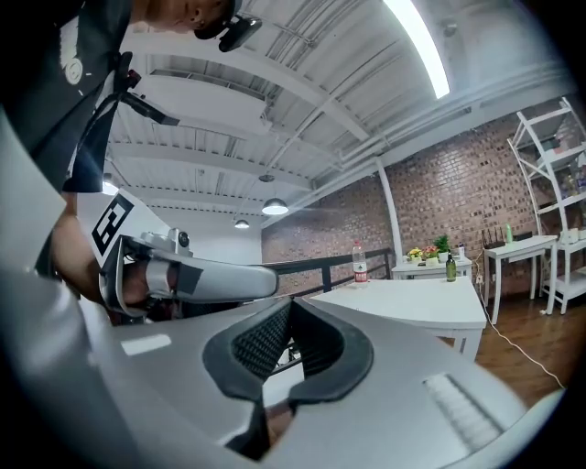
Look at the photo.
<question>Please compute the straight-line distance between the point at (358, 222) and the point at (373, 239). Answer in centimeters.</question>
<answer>Straight line: 39.8 centimeters.</answer>
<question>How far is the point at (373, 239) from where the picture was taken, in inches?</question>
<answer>Looks like 79.3 inches.</answer>
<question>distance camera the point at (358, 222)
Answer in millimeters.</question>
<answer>I'd say 2244 millimeters.</answer>
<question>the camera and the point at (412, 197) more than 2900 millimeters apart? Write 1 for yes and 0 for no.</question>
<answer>0</answer>
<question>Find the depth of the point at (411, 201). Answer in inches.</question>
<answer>Close to 59.7 inches.</answer>
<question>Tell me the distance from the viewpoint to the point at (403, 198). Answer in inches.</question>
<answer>I'd estimate 63.6 inches.</answer>
